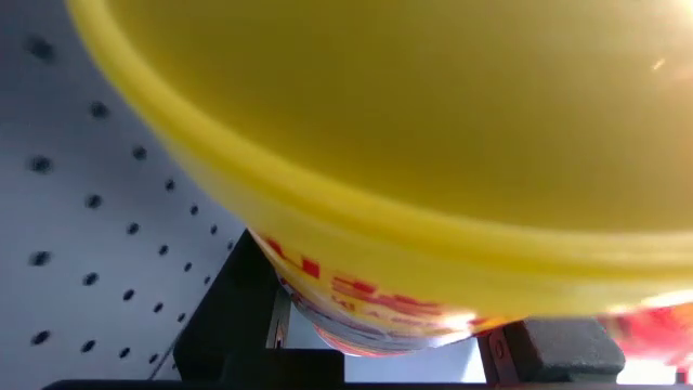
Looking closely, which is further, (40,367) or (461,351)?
(461,351)

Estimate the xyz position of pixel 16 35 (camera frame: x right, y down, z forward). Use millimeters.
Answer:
(-89, -45, 95)

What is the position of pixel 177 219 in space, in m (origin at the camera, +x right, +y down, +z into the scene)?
(-0.082, 0.009, 0.171)

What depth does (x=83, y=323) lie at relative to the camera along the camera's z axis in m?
0.144

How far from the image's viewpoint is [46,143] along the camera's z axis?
11.0cm

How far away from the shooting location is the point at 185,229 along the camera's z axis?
0.180 meters

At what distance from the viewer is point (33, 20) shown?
97 mm

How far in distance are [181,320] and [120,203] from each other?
0.096m

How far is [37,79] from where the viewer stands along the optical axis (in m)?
0.103

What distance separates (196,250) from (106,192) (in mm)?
69

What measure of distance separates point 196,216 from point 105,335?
0.066 metres

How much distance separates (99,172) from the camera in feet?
0.419

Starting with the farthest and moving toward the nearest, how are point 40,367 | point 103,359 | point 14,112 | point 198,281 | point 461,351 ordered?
point 461,351 → point 198,281 → point 103,359 → point 40,367 → point 14,112

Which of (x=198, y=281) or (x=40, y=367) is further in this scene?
(x=198, y=281)

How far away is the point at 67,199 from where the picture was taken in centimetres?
12.1

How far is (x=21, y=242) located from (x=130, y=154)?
0.146ft

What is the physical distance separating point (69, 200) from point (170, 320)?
0.099m

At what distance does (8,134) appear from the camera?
0.332 feet

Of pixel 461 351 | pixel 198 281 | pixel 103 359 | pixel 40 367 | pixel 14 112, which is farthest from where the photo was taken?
pixel 461 351

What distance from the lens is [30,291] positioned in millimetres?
121

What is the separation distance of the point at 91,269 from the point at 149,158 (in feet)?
0.161

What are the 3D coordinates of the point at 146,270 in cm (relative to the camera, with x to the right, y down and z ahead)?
(-9.4, 3.3, 16.6)
